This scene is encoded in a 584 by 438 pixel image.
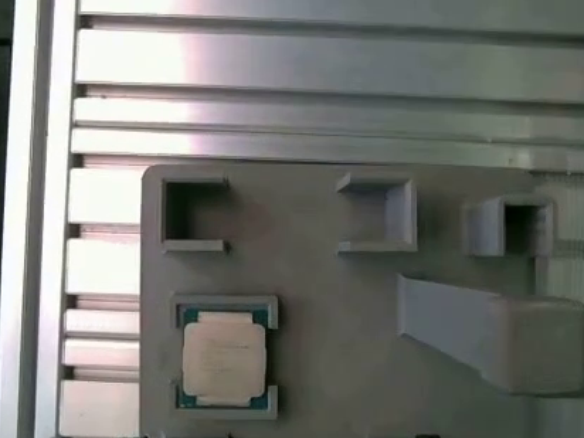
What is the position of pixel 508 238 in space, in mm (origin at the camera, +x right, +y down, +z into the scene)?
(117, 11, 315)

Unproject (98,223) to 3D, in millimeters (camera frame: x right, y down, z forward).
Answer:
(-110, 2, 311)

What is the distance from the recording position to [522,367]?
0.573 ft

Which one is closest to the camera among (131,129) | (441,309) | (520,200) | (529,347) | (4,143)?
(529,347)

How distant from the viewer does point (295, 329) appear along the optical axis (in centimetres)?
30.8

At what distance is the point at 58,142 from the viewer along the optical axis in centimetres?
31.0

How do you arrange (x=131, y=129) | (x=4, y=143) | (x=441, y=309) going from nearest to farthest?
(x=441, y=309) < (x=131, y=129) < (x=4, y=143)

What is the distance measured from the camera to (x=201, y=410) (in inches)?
11.48

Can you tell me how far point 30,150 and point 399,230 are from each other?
0.207m

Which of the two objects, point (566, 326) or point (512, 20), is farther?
point (512, 20)

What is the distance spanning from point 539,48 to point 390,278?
0.158m

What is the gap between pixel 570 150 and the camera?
0.333 metres

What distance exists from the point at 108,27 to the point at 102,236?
0.121 meters

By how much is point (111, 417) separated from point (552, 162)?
0.944ft

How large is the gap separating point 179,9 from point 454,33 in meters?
0.158

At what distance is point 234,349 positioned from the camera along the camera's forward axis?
0.291m

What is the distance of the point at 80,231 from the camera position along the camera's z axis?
0.313 meters

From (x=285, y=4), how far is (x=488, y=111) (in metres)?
0.130

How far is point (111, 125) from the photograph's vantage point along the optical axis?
0.315 m

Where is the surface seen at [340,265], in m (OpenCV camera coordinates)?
(0.026, 0.026, 0.312)

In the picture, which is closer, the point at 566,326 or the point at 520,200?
the point at 566,326

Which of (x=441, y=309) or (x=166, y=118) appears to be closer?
(x=441, y=309)

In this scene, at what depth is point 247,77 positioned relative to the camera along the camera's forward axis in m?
0.320
